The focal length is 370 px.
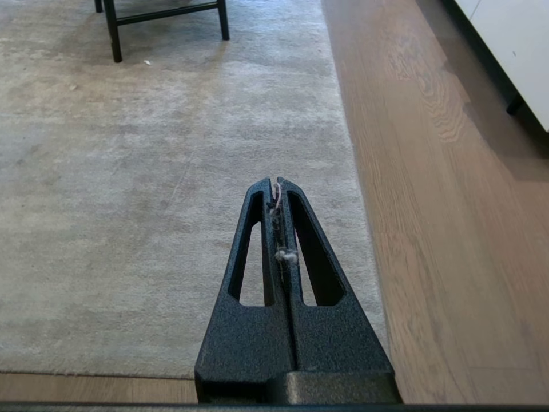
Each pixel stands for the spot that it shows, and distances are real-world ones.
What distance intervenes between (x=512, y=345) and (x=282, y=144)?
0.688 m

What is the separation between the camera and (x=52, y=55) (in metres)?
1.210

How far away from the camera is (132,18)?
114.1cm

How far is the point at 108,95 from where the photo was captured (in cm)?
110.2

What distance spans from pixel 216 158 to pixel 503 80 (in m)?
1.060

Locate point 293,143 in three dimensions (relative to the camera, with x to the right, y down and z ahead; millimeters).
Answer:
(51, -174, 1049)

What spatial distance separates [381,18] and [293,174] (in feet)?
3.441

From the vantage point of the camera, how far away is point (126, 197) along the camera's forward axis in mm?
878

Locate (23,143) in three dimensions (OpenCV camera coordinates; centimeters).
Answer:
(-68.3, -17.1, 95.1)

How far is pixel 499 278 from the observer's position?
33.56 inches

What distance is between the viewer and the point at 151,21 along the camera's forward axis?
1.393 meters

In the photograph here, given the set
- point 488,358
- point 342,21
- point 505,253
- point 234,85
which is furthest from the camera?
point 342,21

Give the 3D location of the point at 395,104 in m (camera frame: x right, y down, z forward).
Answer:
(0.378, -0.320, 1.213)

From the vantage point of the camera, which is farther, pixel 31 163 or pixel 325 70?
pixel 325 70

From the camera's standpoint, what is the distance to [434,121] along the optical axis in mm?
1178

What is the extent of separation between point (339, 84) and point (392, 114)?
0.665 feet

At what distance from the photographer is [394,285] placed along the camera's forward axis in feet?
2.678

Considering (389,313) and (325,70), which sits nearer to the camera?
(389,313)

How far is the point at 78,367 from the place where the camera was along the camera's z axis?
25.39 inches

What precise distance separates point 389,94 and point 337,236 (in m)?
0.622

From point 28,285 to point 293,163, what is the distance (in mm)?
680

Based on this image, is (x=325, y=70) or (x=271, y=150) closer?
(x=271, y=150)

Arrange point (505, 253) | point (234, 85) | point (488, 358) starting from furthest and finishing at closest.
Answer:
point (234, 85) > point (505, 253) > point (488, 358)
